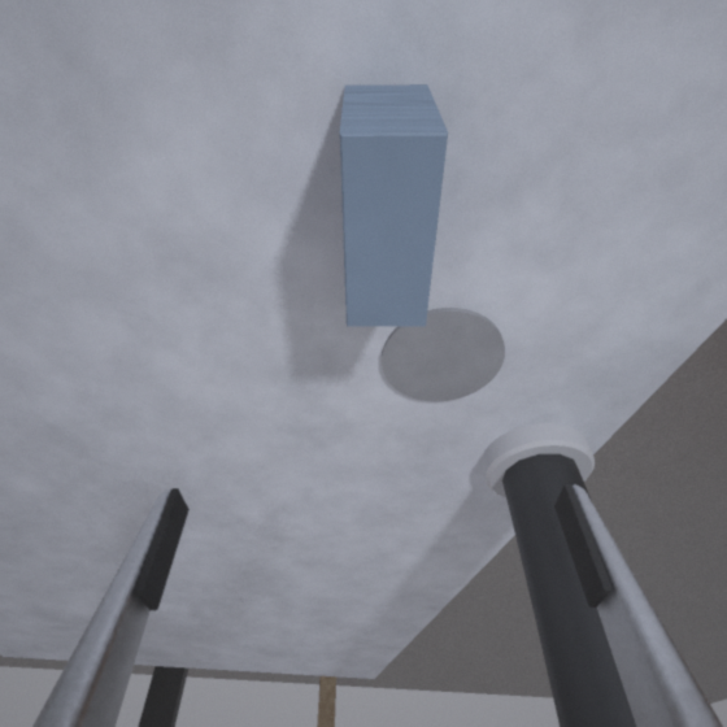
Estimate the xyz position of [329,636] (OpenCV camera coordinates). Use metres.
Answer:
(-0.055, 0.439, 0.740)

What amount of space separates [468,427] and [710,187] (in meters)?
0.221

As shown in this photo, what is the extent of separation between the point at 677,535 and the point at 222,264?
8.362 feet

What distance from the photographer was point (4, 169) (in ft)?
0.770

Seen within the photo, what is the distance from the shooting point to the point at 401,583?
595 mm

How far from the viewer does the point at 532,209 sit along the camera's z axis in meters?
0.250

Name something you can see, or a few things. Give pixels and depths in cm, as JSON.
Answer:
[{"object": "coaster", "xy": [443, 356], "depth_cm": 31.8}, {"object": "box", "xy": [390, 201], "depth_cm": 17.5}]

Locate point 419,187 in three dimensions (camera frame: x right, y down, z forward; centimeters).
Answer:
(2.1, -6.5, 17.1)

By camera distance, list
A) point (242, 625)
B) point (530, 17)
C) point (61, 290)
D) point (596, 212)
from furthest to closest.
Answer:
point (242, 625), point (61, 290), point (596, 212), point (530, 17)

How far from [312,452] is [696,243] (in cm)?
30.9

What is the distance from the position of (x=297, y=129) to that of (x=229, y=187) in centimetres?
4.8

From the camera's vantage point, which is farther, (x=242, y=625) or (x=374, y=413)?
(x=242, y=625)

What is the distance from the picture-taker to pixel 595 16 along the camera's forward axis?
0.192m

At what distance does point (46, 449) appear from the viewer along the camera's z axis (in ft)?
1.303

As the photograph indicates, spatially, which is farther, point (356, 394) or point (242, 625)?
point (242, 625)

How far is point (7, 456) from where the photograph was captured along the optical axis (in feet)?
1.324

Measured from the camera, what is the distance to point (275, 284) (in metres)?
0.283

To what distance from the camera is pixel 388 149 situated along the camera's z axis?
0.531 ft
